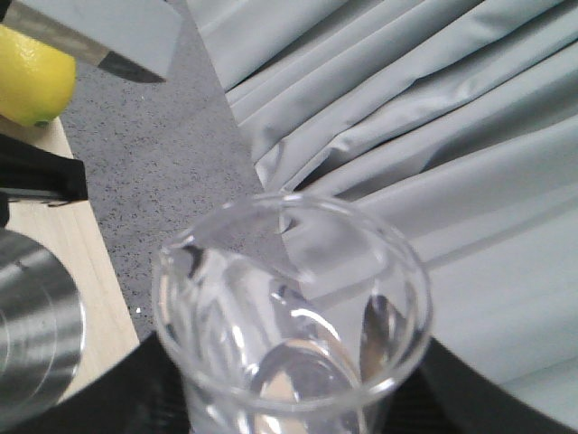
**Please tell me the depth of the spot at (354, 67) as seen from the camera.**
About 584mm.

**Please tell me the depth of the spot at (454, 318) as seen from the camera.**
About 571mm.

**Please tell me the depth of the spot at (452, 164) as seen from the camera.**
About 550mm.

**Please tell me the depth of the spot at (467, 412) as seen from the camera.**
About 67mm.

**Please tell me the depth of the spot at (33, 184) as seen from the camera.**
About 174mm.

